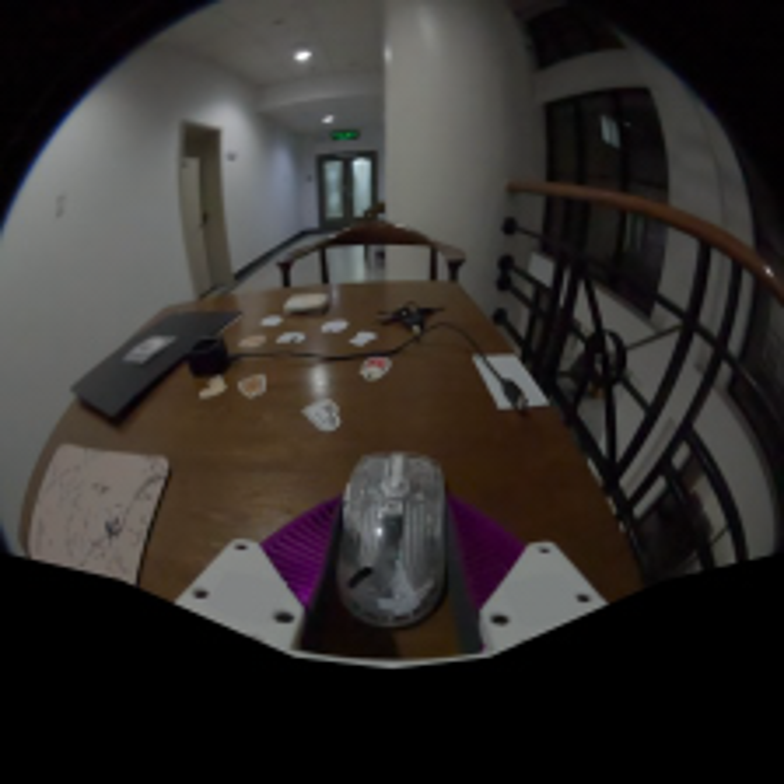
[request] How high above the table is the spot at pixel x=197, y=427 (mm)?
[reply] ~0 mm
